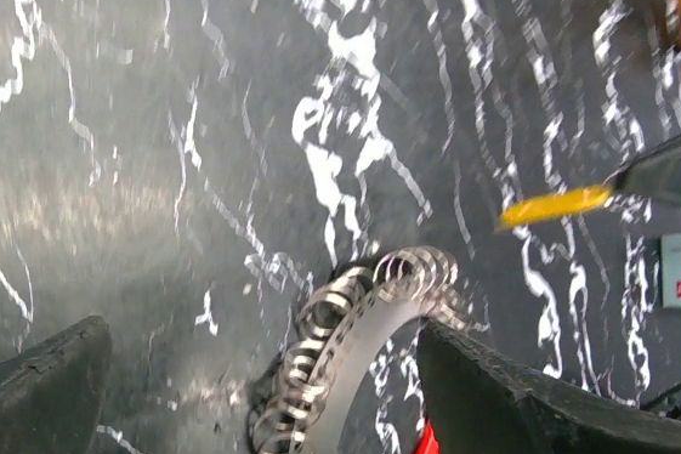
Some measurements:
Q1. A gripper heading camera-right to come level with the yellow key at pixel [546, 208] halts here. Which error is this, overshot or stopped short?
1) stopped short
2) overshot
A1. 1

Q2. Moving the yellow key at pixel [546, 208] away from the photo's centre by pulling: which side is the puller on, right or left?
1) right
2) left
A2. 1

